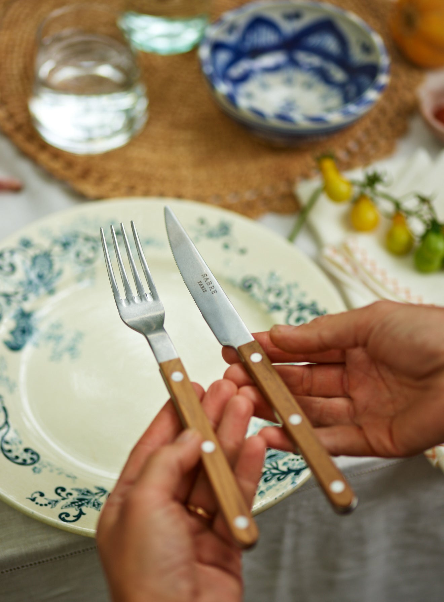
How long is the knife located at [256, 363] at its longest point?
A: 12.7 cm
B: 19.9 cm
B: 19.9 cm
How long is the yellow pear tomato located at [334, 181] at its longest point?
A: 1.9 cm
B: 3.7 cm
B: 3.7 cm
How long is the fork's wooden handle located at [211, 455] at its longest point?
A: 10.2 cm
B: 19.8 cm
A: 10.2 cm
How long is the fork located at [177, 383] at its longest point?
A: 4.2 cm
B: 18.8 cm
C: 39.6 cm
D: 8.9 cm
B: 18.8 cm
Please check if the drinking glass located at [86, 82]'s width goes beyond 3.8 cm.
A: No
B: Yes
B: Yes
